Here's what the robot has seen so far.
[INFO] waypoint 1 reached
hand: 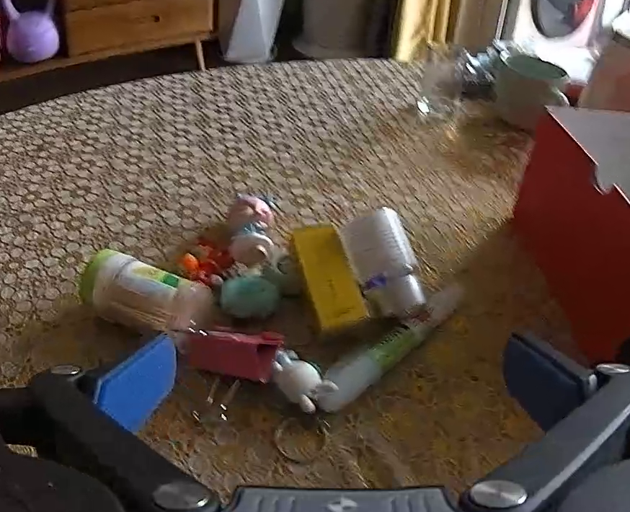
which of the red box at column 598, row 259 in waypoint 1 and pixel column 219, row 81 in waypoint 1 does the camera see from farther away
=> pixel column 219, row 81 in waypoint 1
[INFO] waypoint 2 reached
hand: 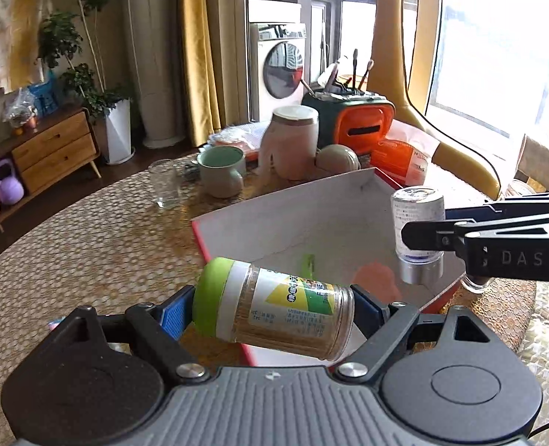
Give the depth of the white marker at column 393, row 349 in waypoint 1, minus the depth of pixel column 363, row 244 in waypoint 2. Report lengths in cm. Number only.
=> -8.7
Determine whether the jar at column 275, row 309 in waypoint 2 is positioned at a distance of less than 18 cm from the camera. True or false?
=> True.
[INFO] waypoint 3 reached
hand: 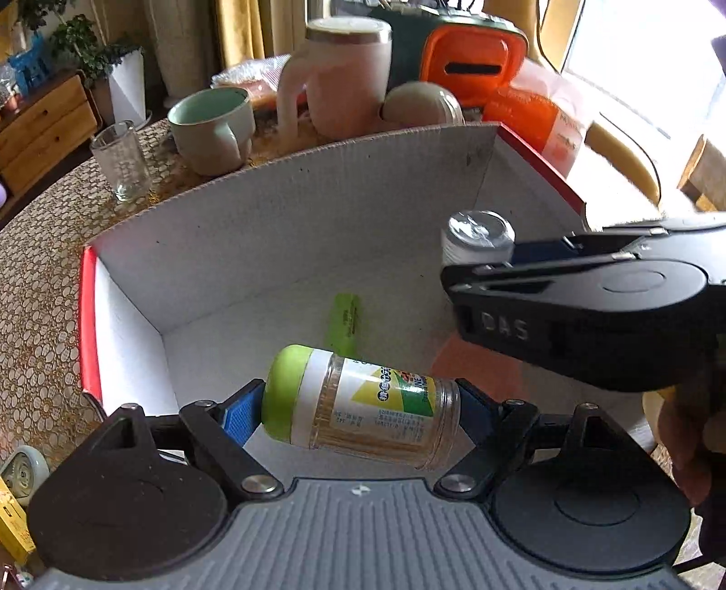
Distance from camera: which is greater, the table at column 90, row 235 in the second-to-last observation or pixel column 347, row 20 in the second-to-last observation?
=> pixel column 347, row 20 in the second-to-last observation
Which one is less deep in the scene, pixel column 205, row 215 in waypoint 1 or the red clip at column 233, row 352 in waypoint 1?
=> red clip at column 233, row 352 in waypoint 1
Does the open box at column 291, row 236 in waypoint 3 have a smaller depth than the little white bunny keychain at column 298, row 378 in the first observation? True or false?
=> True.
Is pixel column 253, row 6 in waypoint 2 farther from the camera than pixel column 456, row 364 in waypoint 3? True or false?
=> True.
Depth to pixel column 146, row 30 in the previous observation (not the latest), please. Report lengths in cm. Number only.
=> 120.6
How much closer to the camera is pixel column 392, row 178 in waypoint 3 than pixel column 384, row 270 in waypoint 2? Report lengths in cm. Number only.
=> 14.3
